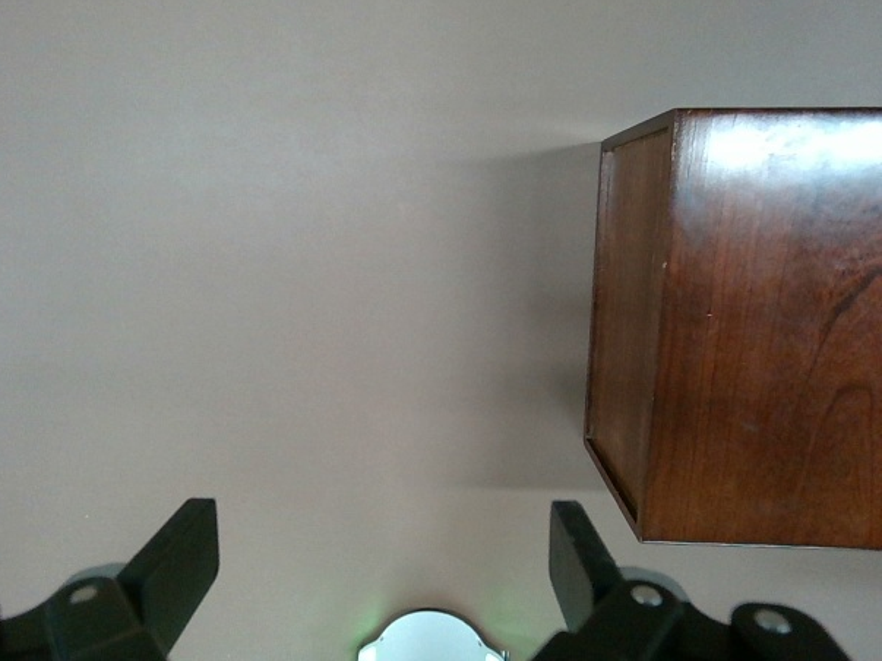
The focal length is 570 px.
how far from the glossy reddish-brown wooden box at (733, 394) are the gripper tips right now
=> About 371 millimeters.
